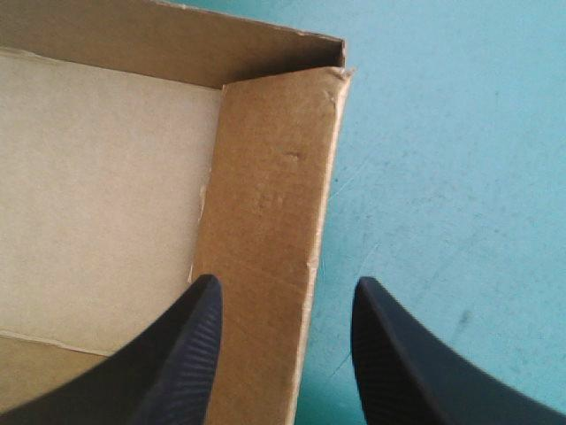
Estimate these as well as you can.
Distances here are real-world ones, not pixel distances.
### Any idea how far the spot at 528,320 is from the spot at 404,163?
12.5 cm.

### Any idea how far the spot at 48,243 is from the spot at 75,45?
12.0 cm.

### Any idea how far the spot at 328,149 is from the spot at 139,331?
18.0 cm.

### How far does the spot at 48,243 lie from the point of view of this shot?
27.1 cm.

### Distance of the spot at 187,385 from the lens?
8.7 cm.

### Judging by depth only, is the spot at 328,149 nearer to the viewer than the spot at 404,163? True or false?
True.

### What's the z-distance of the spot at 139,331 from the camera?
27.0 cm.

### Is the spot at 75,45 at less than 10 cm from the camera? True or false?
False.

